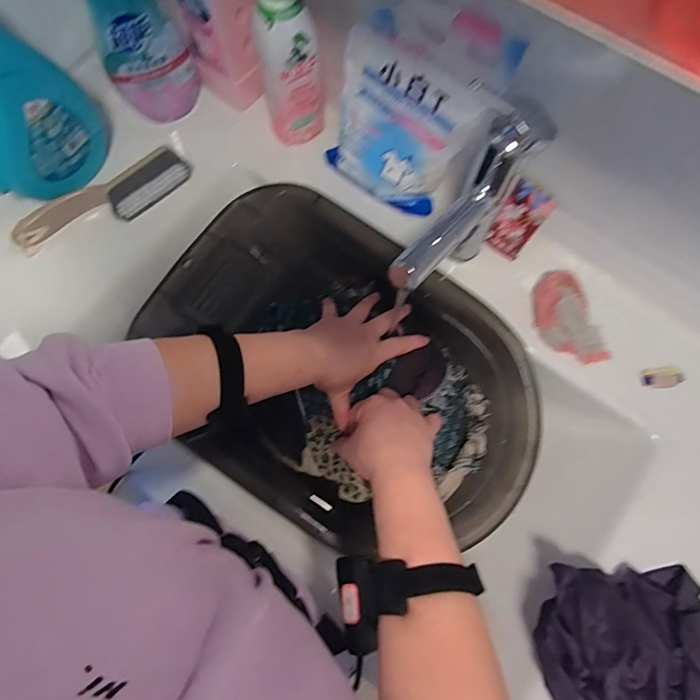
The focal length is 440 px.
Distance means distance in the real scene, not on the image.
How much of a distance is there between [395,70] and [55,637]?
1.666 feet

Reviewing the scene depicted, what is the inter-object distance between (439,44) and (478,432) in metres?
0.404

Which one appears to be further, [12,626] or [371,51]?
[371,51]

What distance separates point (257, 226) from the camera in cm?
54.6

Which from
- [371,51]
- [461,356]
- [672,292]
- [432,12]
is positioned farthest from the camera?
[461,356]

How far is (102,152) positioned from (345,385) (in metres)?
0.422

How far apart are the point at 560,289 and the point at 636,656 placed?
1.138 feet

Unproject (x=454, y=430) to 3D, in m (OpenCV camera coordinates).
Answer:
(0.122, 0.094, 0.518)

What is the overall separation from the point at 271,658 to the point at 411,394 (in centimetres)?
30.0

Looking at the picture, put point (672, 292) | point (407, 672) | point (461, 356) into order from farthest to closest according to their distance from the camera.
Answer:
1. point (461, 356)
2. point (672, 292)
3. point (407, 672)

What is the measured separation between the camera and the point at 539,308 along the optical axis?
499mm

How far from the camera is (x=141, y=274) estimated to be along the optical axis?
1.742ft

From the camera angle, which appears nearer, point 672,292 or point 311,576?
point 311,576

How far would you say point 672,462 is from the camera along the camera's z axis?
20.26 inches

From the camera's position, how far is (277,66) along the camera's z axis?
0.472 m

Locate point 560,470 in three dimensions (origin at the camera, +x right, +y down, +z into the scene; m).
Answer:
(0.271, 0.155, 0.569)

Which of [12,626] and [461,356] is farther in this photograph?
[461,356]

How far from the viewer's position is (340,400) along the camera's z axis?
1.571ft

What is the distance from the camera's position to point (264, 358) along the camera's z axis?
383 millimetres

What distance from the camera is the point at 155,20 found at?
0.481m

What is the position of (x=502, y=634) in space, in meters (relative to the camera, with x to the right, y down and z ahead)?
(0.157, 0.293, 0.455)

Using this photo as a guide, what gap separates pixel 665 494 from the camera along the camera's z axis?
1.656 ft

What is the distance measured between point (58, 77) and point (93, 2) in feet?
0.272
